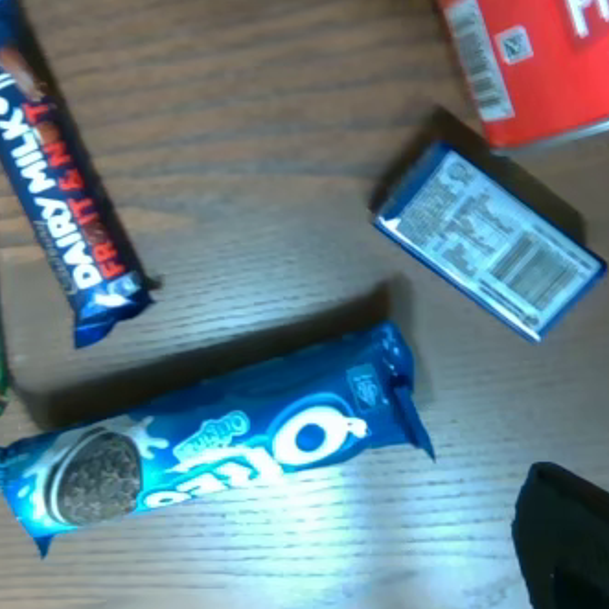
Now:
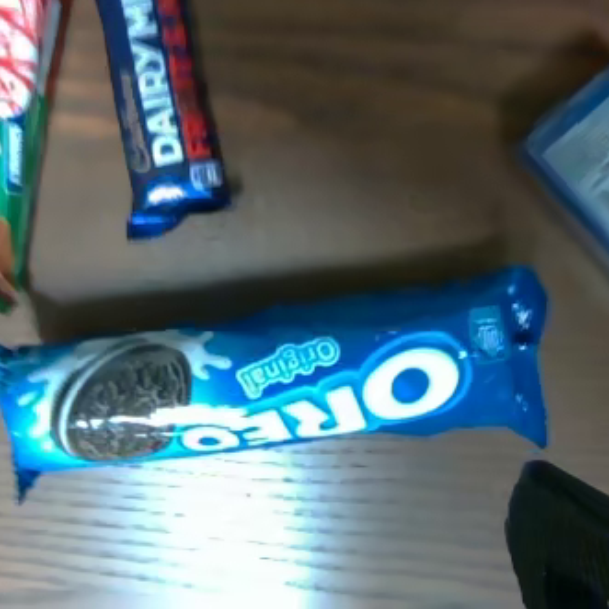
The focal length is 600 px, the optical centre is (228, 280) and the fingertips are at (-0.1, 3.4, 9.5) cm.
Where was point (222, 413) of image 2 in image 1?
[169, 481]
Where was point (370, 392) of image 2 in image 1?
[279, 448]
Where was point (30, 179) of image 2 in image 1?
out of view
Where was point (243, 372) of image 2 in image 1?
[178, 449]
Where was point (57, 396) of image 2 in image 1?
[46, 485]
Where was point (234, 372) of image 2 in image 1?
[171, 449]
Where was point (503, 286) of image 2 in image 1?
[375, 342]
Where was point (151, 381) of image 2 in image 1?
[111, 465]
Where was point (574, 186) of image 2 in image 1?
[422, 249]
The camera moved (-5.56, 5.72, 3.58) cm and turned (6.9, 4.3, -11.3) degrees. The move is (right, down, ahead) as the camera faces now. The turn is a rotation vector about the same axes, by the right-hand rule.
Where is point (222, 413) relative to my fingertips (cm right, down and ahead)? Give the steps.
Match in image 1: (169, 481)
Lens distortion: small
With the camera's turn undone = (169, 481) rotated by (-6.9, -4.3, 11.3) degrees = (71, 547)
Shift in x = 71 − 222 = -151 px
Pixels from centre = 71 − 228 = -157 px
Depth = (focal length × move right − pixels from centre × move ahead) / shift = (600 × (-5.56) − (-157) × 3.58) / (-151) = (-3336 − (-562.06)) / (-151) = -2773.94 / (-151) = 18.4 cm
Right of the camera = (x − centre x) × depth / focal length = (222 − 228) × 18.4 / 600 = -0.2 cm
Down from the camera = (y − centre y) × depth / focal length = (413 − 280) × 18.4 / 600 = 4.1 cm
From the fingertips = (right, down, depth) − fingertips = (-0.2, 4.1, 18.4) − (-0.1, 3.4, 9.5) = (-0.1, 0.7, 8.9) cm
Is that point where the fingertips would close? no
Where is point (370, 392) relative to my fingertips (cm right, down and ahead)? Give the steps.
Match in image 1: (279, 448)
Lens distortion: small
With the camera's turn undone = (279, 448) rotated by (-6.9, -4.3, 11.3) degrees = (193, 531)
Shift in x = 193 − 370 = -177 px
Pixels from centre = 193 − 228 = -35 px
Depth = (focal length × move right − pixels from centre × move ahead) / shift = (600 × (-5.56) − (-35) × 3.58) / (-177) = (-3336 − (-125.3)) / (-177) = -3210.7 / (-177) = 18.1 cm
Right of the camera = (x − centre x) × depth / focal length = (370 − 228) × 18.1 / 600 = 4.3 cm
Down from the camera = (y − centre y) × depth / focal length = (392 − 280) × 18.1 / 600 = 3.4 cm
From the fingertips = (right, down, depth) − fingertips = (4.3, 3.4, 18.1) − (-0.1, 3.4, 9.5) = (4.4, 0.0, 8.6) cm
Is that point where the fingertips would close? no
